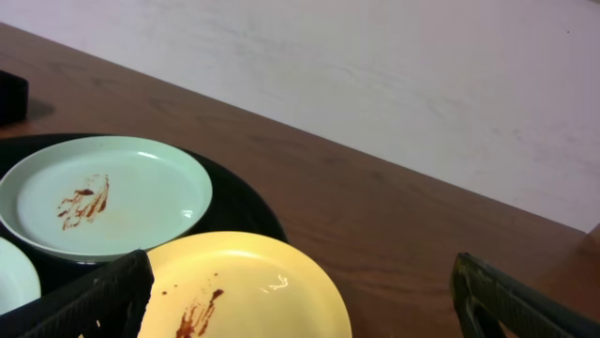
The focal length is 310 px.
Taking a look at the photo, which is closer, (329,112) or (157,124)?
(157,124)

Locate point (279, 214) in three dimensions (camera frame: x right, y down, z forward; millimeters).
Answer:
(-22, 58, 374)

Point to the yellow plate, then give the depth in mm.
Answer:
(253,291), 246 mm

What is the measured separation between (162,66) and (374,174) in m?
0.46

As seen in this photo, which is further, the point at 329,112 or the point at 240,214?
the point at 329,112

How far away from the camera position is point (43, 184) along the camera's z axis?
292 millimetres

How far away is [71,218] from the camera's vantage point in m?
0.27

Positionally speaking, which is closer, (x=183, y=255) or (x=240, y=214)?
(x=183, y=255)

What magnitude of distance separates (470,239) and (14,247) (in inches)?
20.86

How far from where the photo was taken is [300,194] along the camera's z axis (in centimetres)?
42.5

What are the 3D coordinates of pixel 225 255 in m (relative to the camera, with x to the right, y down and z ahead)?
(-0.063, 0.077, 0.266)

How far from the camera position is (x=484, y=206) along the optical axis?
0.58 m

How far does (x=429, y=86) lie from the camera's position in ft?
1.76

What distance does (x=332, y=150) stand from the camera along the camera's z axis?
1.899 feet

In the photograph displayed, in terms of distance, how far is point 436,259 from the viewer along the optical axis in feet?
1.30

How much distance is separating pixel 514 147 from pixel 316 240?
45.3cm

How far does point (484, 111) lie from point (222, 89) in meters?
0.49

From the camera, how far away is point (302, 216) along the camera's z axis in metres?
0.39
